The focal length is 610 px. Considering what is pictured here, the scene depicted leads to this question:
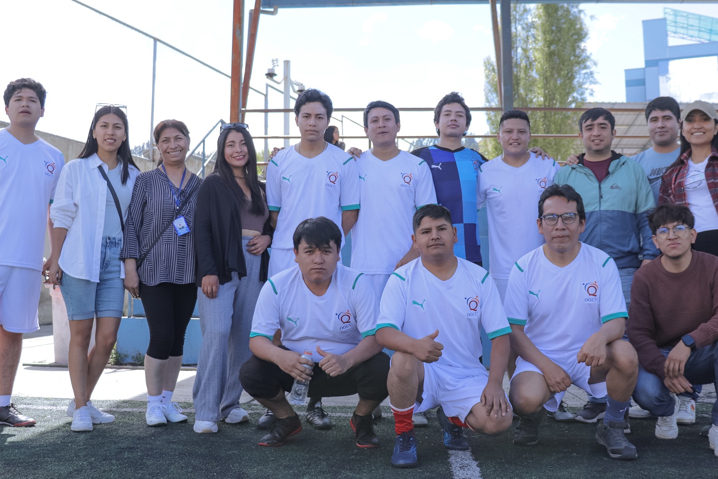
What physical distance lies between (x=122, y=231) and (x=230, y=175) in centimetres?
78

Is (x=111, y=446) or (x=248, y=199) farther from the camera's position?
(x=248, y=199)

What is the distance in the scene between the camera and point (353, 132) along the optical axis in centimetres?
1209

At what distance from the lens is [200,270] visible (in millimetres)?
3601

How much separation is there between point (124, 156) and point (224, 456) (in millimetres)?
2083

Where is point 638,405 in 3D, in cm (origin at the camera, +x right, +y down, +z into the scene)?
(162, 96, 351)

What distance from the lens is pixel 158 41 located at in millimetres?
10961

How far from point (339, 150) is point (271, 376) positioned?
1495 mm

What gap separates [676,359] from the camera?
9.87ft

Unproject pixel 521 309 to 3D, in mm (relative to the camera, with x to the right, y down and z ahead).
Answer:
(846, 362, 3153)

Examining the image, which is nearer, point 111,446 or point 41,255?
point 111,446

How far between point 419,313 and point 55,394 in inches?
126

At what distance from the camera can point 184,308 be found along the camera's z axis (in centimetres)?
382

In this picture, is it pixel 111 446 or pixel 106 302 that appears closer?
pixel 111 446

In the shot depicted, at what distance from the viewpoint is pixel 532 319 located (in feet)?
10.6

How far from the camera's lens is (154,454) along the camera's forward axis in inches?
120

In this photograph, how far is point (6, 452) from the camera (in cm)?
307

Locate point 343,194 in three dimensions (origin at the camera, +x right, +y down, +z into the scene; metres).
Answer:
(-0.09, -0.28, 3.79)

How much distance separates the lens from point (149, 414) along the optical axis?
12.0 feet

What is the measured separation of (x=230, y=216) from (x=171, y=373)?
1063mm

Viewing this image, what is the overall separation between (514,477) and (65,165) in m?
3.20
